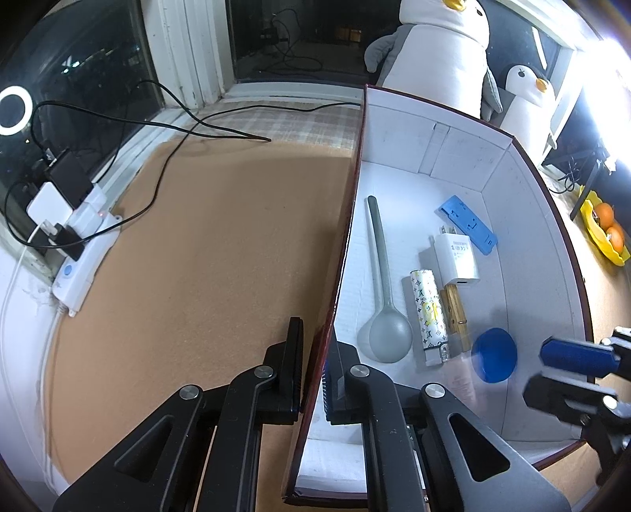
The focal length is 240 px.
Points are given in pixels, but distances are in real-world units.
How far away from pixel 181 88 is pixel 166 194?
0.27 meters

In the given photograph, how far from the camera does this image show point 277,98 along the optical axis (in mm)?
380

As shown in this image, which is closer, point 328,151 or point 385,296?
point 385,296

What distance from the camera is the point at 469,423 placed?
4.7cm

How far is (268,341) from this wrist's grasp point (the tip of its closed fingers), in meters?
0.06

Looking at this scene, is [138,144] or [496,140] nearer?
[496,140]

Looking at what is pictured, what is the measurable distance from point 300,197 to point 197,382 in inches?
7.83

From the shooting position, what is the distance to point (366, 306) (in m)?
0.19

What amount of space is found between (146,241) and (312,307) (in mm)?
192

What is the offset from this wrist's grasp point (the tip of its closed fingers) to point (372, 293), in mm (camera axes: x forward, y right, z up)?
(63, 51, 9)

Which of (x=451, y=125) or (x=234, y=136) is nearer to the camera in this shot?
(x=451, y=125)

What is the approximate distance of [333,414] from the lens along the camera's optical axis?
6.7 centimetres

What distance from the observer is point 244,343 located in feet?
0.57

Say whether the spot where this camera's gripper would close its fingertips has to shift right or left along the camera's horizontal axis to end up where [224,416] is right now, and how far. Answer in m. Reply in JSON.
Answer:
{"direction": "left", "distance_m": 0.024}

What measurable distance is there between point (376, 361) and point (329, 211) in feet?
0.48

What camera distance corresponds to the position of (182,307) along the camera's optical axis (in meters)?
0.19

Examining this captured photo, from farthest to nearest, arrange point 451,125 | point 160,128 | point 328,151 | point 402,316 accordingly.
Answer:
1. point 160,128
2. point 328,151
3. point 451,125
4. point 402,316

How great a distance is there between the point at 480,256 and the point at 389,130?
0.564 ft

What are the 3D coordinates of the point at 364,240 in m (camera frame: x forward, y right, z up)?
(0.219, 0.050, 0.020)

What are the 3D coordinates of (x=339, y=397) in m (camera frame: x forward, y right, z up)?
(0.071, 0.009, -0.045)

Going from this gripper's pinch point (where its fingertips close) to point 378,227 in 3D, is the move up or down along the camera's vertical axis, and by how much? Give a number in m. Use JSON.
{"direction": "up", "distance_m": 0.068}

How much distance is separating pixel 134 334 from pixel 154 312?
3.1cm

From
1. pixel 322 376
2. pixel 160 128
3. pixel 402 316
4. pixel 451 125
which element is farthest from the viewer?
pixel 160 128

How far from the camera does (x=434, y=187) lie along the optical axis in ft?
0.86

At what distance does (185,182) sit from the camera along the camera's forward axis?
263 mm

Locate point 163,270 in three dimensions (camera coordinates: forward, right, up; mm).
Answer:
(203, -142, -8)

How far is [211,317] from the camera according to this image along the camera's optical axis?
18.3cm
